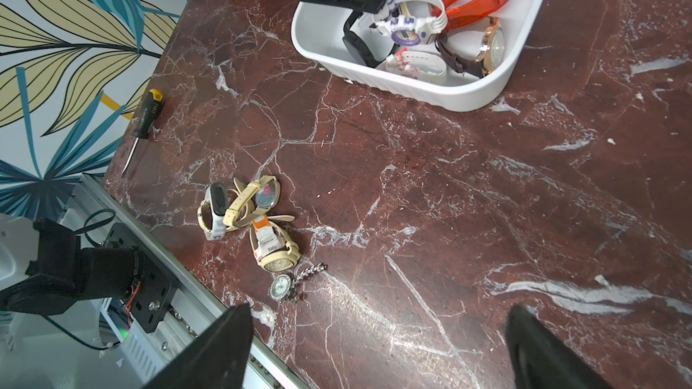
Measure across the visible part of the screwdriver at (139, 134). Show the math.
Real size ≈ 15.6 cm
Opposite edges: (124, 172), (157, 90)
Apparent size = √((157 - 124)² + (172 - 90)²) = 88 px
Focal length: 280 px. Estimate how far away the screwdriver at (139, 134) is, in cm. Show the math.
Distance = focal length · real size / apparent size = 280 · 15.6 / 88 = 49.6 cm
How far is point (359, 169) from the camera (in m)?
0.313
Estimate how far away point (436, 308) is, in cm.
24.6
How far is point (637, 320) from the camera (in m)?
0.192
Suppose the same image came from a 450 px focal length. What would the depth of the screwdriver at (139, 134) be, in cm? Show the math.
Distance = focal length · real size / apparent size = 450 · 15.6 / 88 = 79.8 cm
